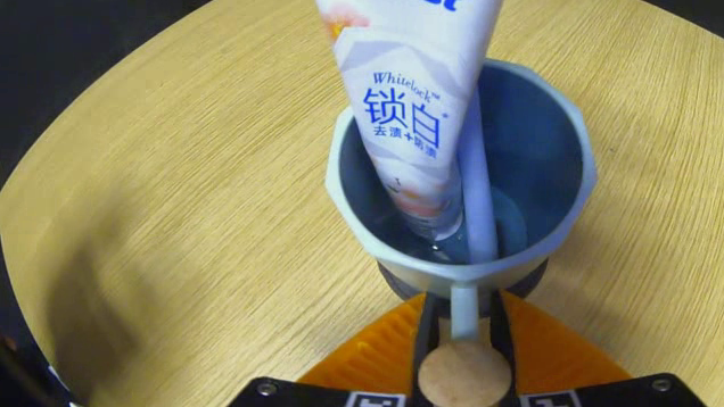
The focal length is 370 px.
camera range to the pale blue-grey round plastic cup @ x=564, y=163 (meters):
0.126
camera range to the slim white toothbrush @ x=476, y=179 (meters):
0.132
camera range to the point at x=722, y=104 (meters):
0.196
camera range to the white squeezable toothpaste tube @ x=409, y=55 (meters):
0.078
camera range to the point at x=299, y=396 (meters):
0.079
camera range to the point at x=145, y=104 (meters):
0.349
